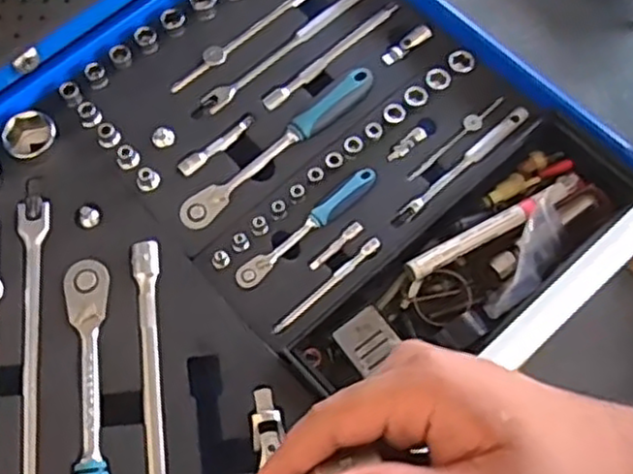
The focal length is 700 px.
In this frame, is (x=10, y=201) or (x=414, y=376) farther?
(x=10, y=201)

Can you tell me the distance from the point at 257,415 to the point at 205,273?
109mm

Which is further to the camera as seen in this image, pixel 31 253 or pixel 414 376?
pixel 31 253

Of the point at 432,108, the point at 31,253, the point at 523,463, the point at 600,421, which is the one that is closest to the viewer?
the point at 523,463

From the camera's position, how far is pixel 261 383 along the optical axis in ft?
1.569

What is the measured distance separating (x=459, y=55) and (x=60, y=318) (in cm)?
37.3

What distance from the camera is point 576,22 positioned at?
5.823 feet

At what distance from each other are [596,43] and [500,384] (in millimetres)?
1688

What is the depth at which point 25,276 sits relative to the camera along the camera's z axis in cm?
50.1

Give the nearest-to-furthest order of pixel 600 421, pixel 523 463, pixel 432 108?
pixel 523 463
pixel 600 421
pixel 432 108

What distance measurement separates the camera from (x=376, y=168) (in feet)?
1.789

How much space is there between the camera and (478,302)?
525 mm

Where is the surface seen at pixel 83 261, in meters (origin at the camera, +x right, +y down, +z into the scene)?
(-0.173, 0.018, 0.505)

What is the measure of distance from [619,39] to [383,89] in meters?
1.379

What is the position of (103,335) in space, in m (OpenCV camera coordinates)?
(-0.152, 0.071, 0.486)

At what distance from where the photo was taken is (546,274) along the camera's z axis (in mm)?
529

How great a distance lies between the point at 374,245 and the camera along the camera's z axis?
0.518 metres

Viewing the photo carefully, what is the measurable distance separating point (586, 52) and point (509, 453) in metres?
1.711

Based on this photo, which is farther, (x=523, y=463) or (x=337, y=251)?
(x=337, y=251)

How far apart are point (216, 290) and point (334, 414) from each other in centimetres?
25.2

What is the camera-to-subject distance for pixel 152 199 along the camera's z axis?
0.530m

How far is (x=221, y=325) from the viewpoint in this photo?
493 millimetres

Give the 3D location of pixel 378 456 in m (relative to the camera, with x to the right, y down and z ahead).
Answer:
(0.023, 0.082, 0.266)
